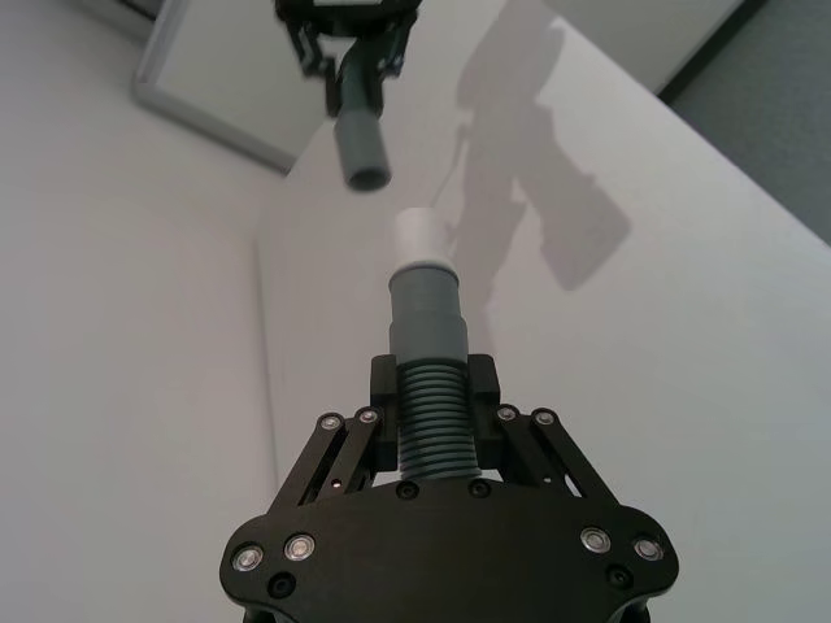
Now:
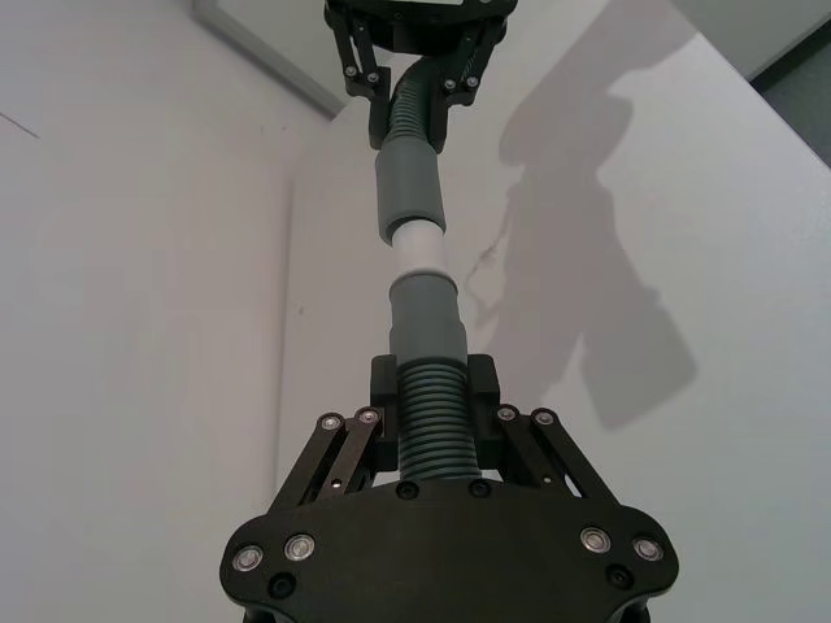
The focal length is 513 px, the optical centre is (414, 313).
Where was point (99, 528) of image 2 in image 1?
out of view
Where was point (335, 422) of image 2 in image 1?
on the gripper
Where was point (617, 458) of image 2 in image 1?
hidden
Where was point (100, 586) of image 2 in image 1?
out of view
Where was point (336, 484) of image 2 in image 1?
on the gripper
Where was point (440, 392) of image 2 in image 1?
moved
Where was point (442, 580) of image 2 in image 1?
on the gripper
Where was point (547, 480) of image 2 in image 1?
on the gripper
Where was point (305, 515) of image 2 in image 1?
on the gripper
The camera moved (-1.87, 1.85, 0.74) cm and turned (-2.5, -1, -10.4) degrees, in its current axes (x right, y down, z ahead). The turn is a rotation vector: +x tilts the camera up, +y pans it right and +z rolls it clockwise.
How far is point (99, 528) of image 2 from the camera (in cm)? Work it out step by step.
Same point in image 1: out of view, so can't triangulate
Depth ≈ 42.0 cm
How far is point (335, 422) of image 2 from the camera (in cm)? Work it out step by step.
Same point in image 1: it moves with the camera, so can't triangulate
Depth ≈ 15.0 cm
